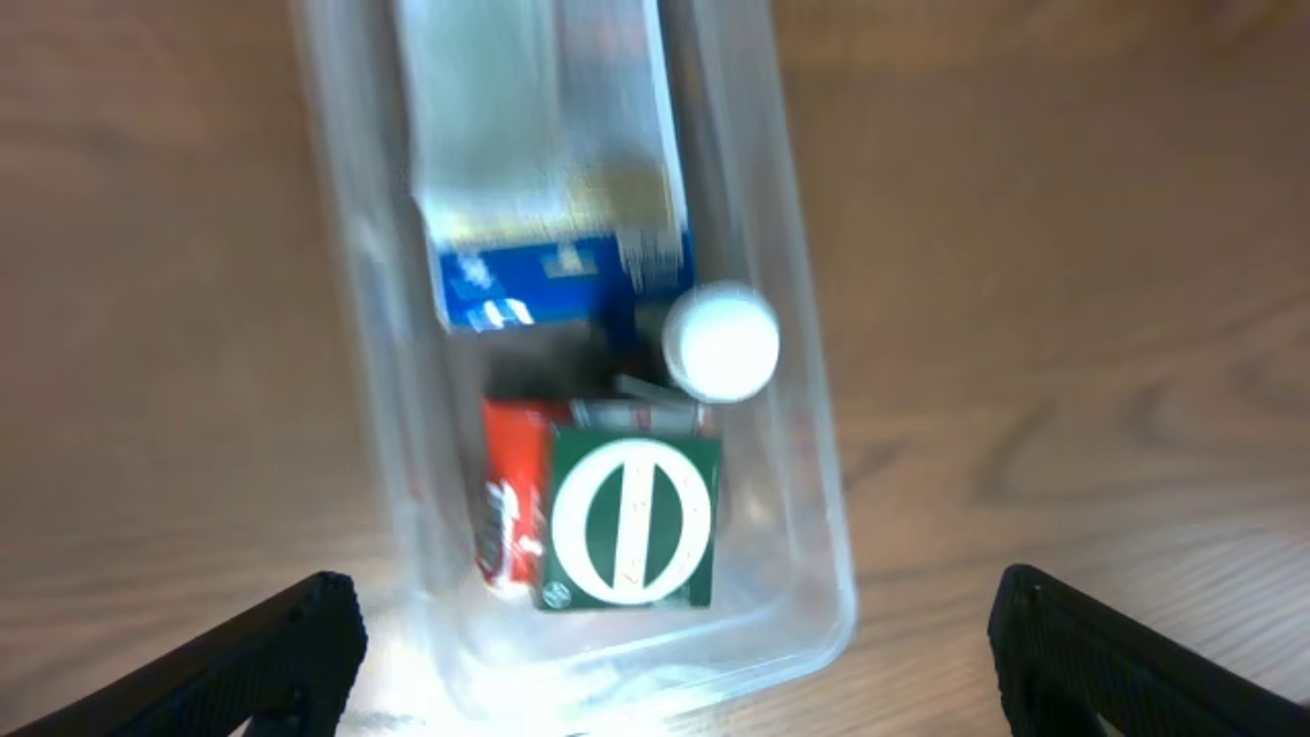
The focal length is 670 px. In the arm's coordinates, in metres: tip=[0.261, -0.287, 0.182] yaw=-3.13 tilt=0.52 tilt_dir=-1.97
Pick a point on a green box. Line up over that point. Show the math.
Green box: at (635, 482)
Spot straight below the gripper: (570, 475)
Error right in the picture ≈ 0.022 m
Error up in the picture ≈ -0.002 m
Picture right, in the arm's axes = (cos(yaw), sin(yaw)) = (cos(-3.13), sin(-3.13)) = (-1.000, -0.012)
Picture up, in the arm's axes = (-sin(yaw), cos(yaw)) = (0.012, -1.000)
Move = error right * picture right + error up * picture up = 0.022 * (-1.000, -0.012) + (-0.002) * (0.012, -1.000) = (-0.022, 0.002) m
Target = tip + move = (0.261, -0.287) + (-0.022, 0.002) = (0.239, -0.285) m
Length of the move = sqrt((-0.022)^2 + 0.002^2) = 0.022 m
Already lined up (within 0.02 m)? 0.022 >= 0.02, so no
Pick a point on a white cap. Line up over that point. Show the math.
White cap: at (721, 326)
Spot straight below the gripper: (570, 475)
Error right in the picture ≈ 0.037 m
Error up in the picture ≈ 0.048 m
Picture right, in the arm's axes = (cos(yaw), sin(yaw)) = (cos(-3.13), sin(-3.13)) = (-1.000, -0.012)
Picture up, in the arm's axes = (-sin(yaw), cos(yaw)) = (0.012, -1.000)
Move = error right * picture right + error up * picture up = 0.037 * (-1.000, -0.012) + 0.048 * (0.012, -1.000) = (-0.036, -0.048) m
Target = tip + move = (0.261, -0.287) + (-0.036, -0.048) = (0.225, -0.335) m
Length of the move = sqrt((-0.036)^2 + (-0.048)^2) = 0.060 m
Already lined up (within 0.02 m)? 0.060 >= 0.02, so no
